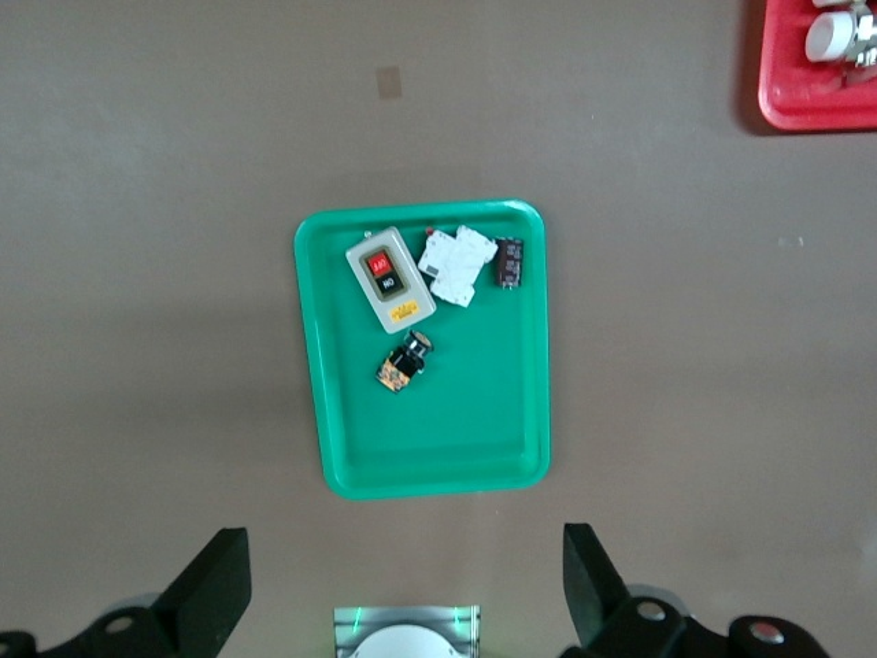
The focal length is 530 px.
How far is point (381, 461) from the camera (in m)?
0.645
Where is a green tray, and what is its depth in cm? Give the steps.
Position in the image: (467, 428)
Endpoints: (417, 206), (436, 493)
Size in the image = √((436 − 417)² + (493 − 206)²) = 288 px
Physical size ≈ 33.4 cm
Depth = focal length × physical size ÷ size in the image = 530 × 33.4 ÷ 288 = 61.5 cm
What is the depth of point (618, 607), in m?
0.109
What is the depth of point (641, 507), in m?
0.674
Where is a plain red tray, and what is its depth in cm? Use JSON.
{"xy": [802, 96], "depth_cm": 56.0}
